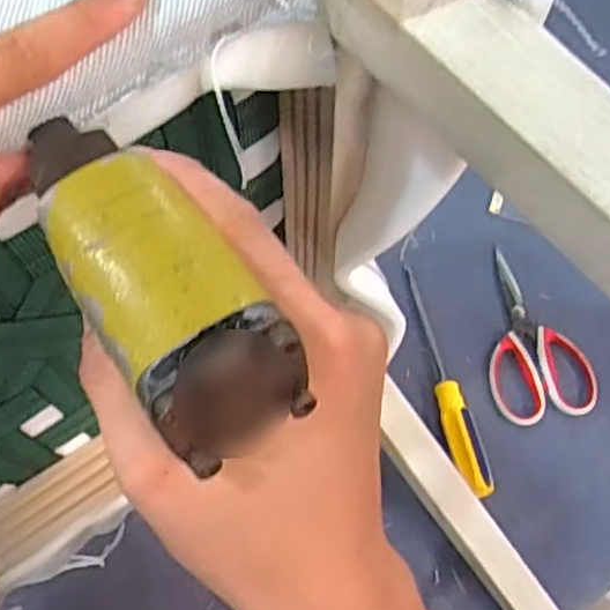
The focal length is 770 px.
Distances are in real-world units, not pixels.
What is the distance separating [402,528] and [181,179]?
1.790 ft

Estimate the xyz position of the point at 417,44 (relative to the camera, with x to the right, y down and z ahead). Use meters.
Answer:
(0.040, -0.093, 0.271)

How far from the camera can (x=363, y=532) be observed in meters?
0.25

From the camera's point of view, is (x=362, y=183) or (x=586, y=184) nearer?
(x=586, y=184)

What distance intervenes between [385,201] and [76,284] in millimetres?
259

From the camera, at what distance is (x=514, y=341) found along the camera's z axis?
782mm

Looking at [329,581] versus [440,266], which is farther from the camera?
[440,266]

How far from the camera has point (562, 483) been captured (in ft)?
2.40

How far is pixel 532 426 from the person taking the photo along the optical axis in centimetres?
74.3

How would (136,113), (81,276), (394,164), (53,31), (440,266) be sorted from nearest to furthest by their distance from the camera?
(81,276) → (53,31) → (136,113) → (394,164) → (440,266)

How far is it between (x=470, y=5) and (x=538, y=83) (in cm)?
4.1

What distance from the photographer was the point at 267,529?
0.23m

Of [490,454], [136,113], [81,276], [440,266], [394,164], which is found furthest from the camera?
[440,266]

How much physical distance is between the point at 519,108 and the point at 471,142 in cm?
2.8

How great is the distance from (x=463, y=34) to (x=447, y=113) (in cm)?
2.8

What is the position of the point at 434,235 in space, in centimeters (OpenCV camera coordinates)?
(14.4, -7.7, 84.6)

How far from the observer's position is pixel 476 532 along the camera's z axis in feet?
2.09

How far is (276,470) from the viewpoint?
0.23m

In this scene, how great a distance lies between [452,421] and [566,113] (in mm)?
504

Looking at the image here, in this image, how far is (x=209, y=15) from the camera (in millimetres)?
288

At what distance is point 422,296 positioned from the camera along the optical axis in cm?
83.0

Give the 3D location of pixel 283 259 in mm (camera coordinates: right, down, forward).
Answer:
(-7, -14, 239)

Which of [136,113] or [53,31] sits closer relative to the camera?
[53,31]
